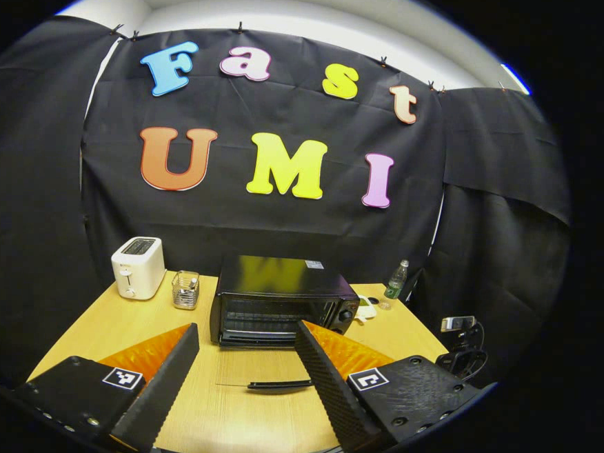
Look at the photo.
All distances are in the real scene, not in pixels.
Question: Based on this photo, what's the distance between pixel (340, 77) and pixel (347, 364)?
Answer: 43.7 in.

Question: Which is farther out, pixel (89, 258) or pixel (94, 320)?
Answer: Pixel (89, 258).

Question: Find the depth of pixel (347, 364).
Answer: 3.4 in.

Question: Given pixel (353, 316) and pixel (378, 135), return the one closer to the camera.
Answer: Pixel (353, 316).

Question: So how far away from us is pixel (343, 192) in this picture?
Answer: 36.4 in.

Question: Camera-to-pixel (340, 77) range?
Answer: 30.9 in.

